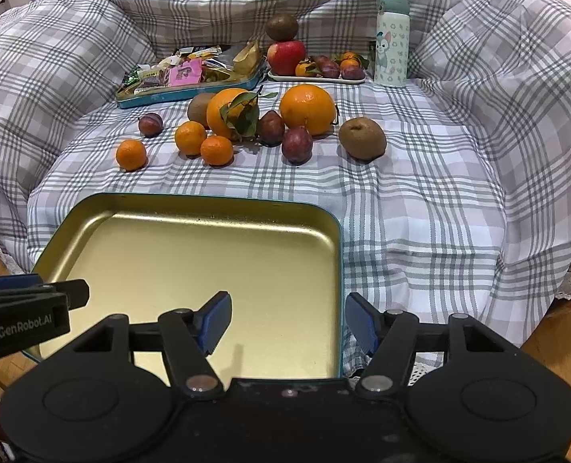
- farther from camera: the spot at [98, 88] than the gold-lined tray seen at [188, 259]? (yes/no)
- yes
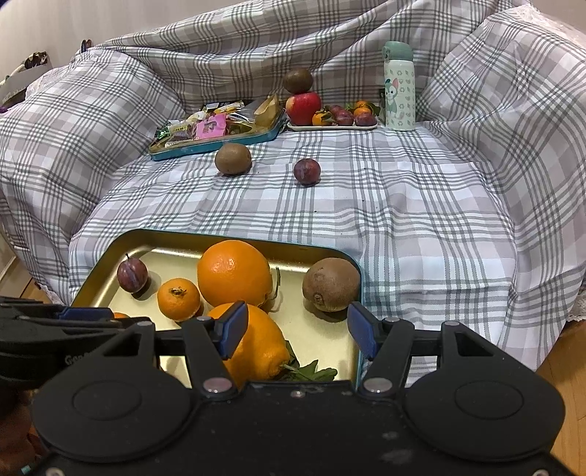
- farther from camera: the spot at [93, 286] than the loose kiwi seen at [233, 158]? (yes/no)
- no
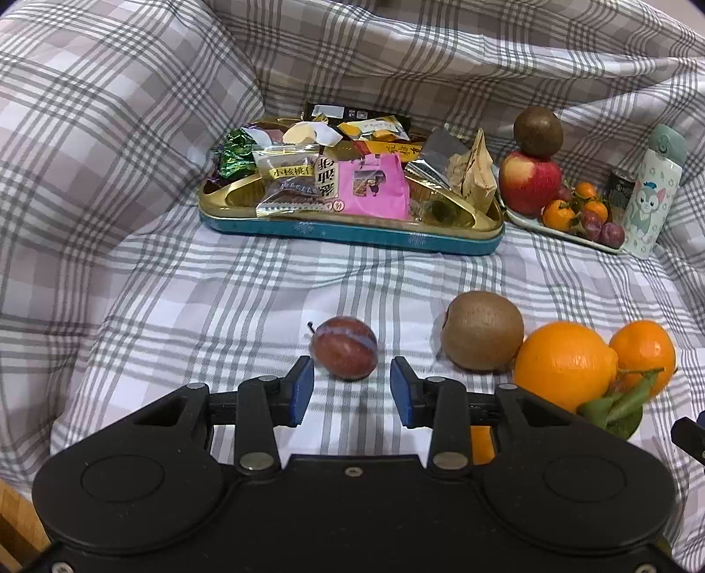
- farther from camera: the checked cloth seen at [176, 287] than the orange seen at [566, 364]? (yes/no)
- yes
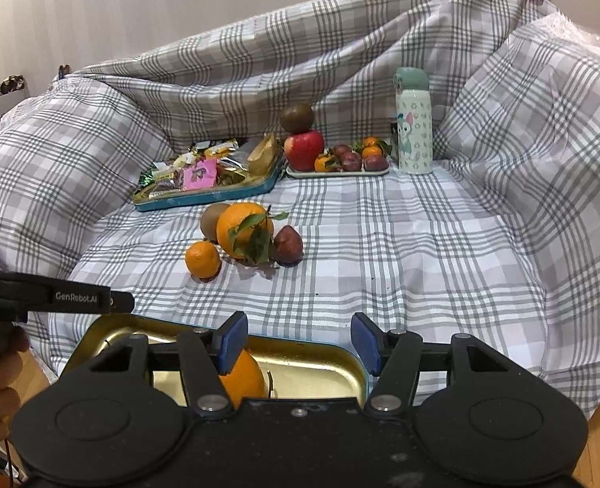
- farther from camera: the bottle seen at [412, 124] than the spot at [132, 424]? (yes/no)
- yes
